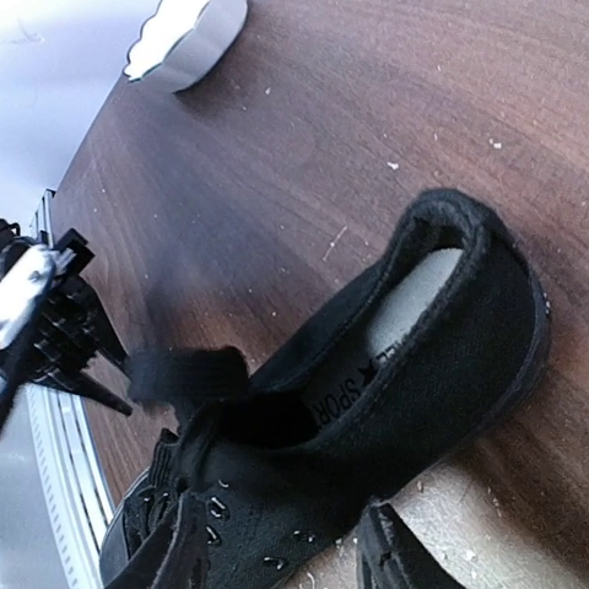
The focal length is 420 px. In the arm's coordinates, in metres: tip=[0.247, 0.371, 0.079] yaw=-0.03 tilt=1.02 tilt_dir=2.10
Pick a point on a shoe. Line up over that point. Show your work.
Shoe: at (427, 350)
Going straight down, the gripper lands at: (327, 506)
Gap right in the image ≈ 0.039 m
Gap up in the image ≈ 0.035 m
Image right, in the arm's axes = (cos(yaw), sin(yaw)) = (cos(-0.03), sin(-0.03)) = (1.000, -0.030)
Image up, in the arm's axes = (-sin(yaw), cos(yaw)) = (0.030, 1.000)
Move = gap right · image right + gap up · image up = 0.039 · (1.000, -0.030) + 0.035 · (0.030, 1.000) = (0.040, 0.034) m
New position = tip + move = (0.247, 0.371) + (0.040, 0.034) = (0.287, 0.405) m
Distance to move = √(0.040² + 0.034²) = 0.052 m
Lined up to begin with (within 0.02 m)? 0.052 ≥ 0.02, so no
